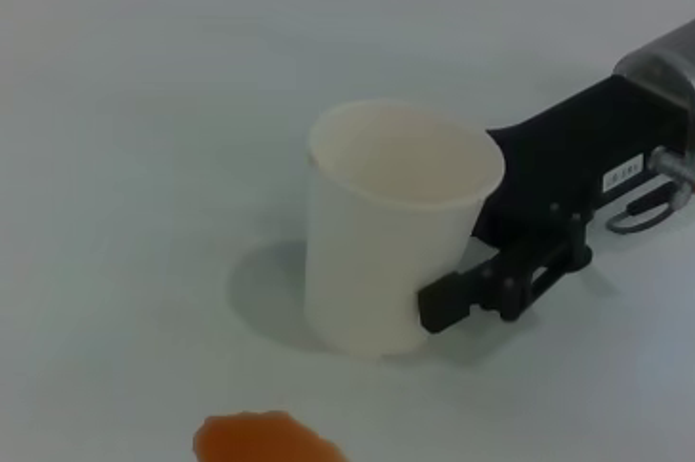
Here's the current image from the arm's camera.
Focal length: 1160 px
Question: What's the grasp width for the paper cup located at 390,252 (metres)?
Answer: I'd say 0.060m.

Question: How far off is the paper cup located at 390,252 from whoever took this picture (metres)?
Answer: I'd say 0.413m.

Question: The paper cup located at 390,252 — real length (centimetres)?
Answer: Best guess, 9.6cm.

